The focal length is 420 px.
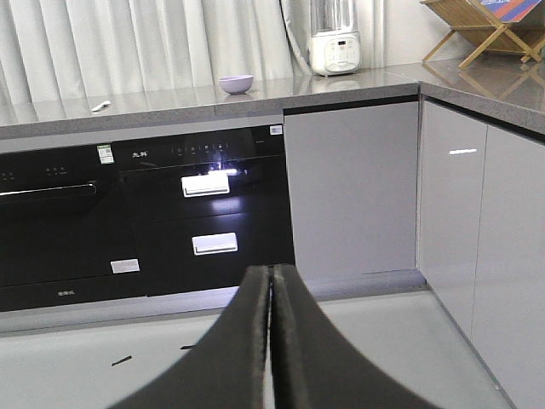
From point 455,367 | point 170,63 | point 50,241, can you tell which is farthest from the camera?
point 170,63

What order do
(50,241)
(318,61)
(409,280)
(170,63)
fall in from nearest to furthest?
(50,241) → (409,280) → (318,61) → (170,63)

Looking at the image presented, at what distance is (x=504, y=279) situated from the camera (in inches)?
39.39

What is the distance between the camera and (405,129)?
1447 mm

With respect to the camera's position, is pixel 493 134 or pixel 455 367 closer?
pixel 493 134

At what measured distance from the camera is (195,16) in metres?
1.87

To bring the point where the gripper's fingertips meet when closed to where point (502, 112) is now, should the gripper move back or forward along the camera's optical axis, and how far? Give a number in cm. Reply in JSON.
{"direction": "forward", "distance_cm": 82.7}

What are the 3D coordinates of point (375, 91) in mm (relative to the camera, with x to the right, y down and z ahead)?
(344, -327, 1395)

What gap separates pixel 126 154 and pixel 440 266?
1.11 meters

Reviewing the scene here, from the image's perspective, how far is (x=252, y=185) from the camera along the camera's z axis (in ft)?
4.95

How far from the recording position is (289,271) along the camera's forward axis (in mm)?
111

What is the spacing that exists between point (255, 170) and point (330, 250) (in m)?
0.43

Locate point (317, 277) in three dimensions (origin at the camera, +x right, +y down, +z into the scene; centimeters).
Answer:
(18.0, 33.6, 165.6)

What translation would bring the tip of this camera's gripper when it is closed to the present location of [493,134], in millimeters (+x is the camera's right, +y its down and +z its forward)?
(514, -162, 868)

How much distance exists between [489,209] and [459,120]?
263 millimetres

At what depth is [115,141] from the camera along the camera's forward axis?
1.43 metres

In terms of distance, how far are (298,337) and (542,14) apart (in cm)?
195.2

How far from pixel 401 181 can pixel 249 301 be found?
150.0 cm

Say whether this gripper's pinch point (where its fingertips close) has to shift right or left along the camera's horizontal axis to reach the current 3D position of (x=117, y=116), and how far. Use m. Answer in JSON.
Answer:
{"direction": "left", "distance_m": 0.501}

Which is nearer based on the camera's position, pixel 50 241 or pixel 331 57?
pixel 50 241

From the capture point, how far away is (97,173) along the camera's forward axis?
1.47 metres

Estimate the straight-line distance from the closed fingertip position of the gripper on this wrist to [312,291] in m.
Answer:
1.61

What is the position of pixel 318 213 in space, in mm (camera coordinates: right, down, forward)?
(172, 81, 1552)

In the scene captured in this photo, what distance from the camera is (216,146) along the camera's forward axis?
4.765ft

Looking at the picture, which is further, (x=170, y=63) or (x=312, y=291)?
(x=170, y=63)

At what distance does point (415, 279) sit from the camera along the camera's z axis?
5.519 ft

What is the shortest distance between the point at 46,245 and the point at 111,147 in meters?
0.46
